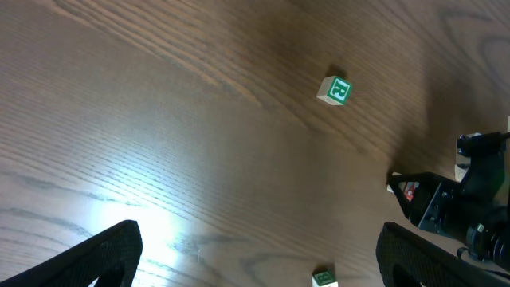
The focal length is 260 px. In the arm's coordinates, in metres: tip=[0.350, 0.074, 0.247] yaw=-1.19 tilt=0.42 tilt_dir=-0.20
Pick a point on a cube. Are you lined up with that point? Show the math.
Cube: pixel (335, 88)
Spot straight below the gripper: (209, 149)
Gap right in the picture: about 0.162 m
Gap up in the picture: about 0.081 m
Picture right, in the arm's axes = (cos(yaw), sin(yaw)) = (cos(-1.19), sin(-1.19)) = (0.372, -0.928)
Picture up, in the arm's axes = (-sin(yaw), cos(yaw)) = (0.928, 0.372)
Move = gap right * picture right + gap up * picture up = 0.162 * (0.372, -0.928) + 0.081 * (0.928, 0.372) = (0.135, -0.120) m
Goal = tip + move = (0.350, 0.074) + (0.135, -0.120) = (0.485, -0.046) m
Length of the move = sqrt(0.135^2 + (-0.120)^2) = 0.181 m
Lined up (within 0.02 m)? 0.181 >= 0.02, so no
